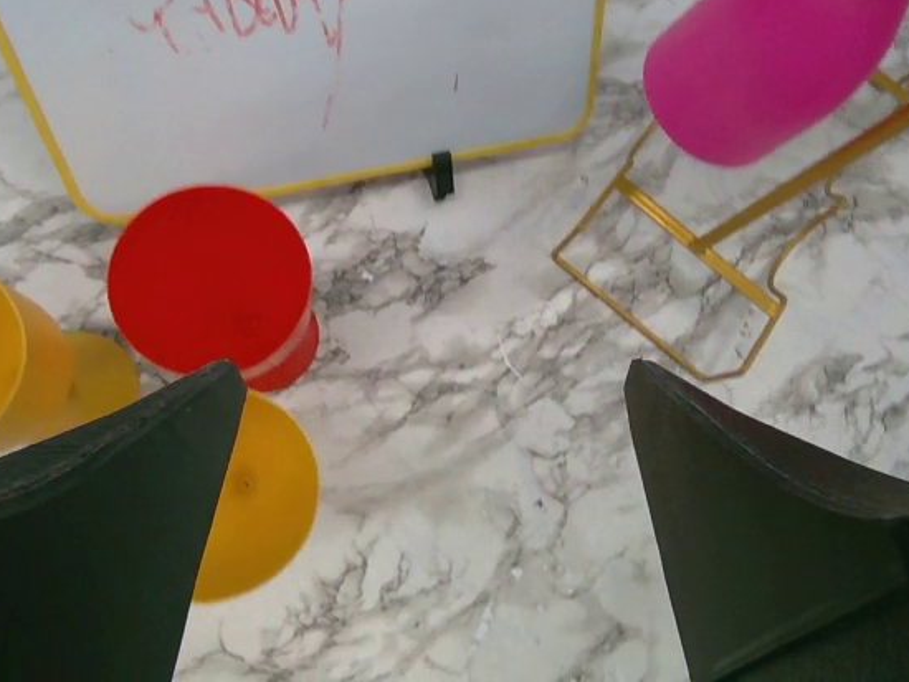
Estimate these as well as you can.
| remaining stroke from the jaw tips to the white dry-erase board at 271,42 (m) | 0.269 |
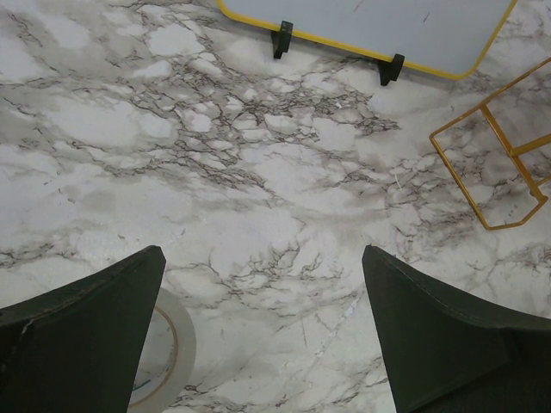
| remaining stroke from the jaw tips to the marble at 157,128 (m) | 0.202 |
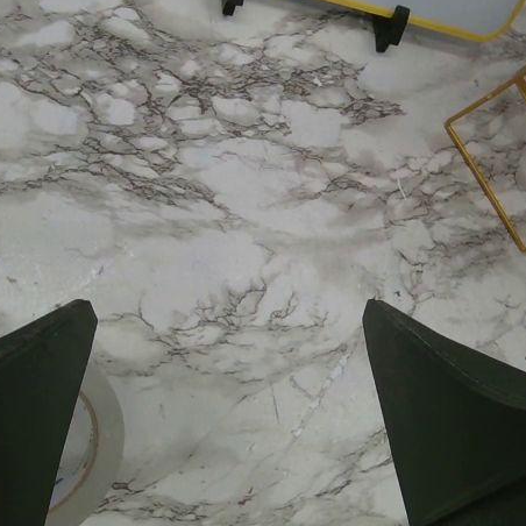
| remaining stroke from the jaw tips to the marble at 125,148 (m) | 0.190 |
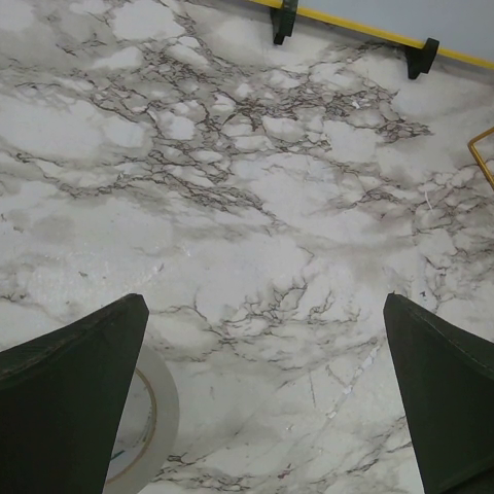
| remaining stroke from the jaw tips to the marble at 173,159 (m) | 0.189 |
